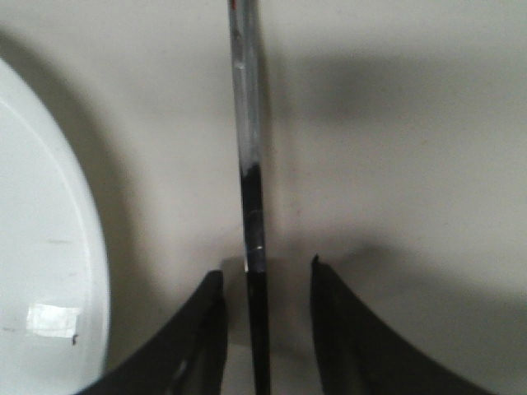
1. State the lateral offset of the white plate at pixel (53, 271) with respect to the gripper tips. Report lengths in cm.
It comes to 6.7 centimeters left.
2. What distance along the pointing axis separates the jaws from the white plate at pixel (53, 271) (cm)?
Looks like 1.2 centimeters.
